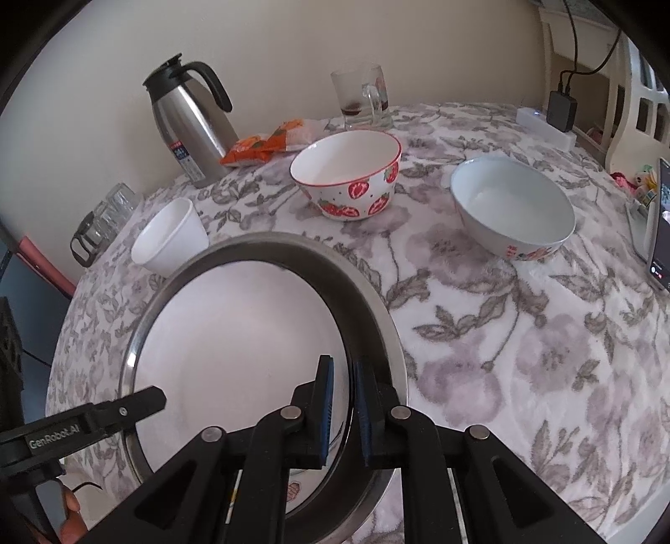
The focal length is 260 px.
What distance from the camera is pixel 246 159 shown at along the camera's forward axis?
14.89 inches

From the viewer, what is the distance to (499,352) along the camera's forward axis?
6.17 inches

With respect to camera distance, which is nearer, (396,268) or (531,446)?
(531,446)

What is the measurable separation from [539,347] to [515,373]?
3.0 cm

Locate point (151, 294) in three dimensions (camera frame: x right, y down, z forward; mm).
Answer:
(-271, -1, 300)

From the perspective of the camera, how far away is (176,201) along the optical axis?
29.7cm

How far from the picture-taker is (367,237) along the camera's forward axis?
0.793ft

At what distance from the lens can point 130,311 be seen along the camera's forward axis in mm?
300

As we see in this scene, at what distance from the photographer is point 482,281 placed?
7.36 inches

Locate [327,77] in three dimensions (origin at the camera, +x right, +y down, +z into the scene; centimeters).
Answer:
(-2.5, -44.2, 38.2)

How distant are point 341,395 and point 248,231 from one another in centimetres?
24.6

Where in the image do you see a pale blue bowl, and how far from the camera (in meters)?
[513,208], 0.194 meters

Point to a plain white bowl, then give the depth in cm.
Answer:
(170,238), 24.2 cm

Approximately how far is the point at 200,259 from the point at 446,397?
0.21 metres

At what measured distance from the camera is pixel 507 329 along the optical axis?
16.2 centimetres

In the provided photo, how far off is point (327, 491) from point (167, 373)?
0.16 metres

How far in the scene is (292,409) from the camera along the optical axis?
76 millimetres

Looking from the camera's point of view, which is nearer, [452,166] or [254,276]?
[254,276]

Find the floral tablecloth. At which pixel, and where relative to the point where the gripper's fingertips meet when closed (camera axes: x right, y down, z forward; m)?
[524,347], offset (0.136, 0.002, 0.023)

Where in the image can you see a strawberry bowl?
[347,175]

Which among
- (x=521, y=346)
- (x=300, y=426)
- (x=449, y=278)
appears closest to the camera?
(x=300, y=426)
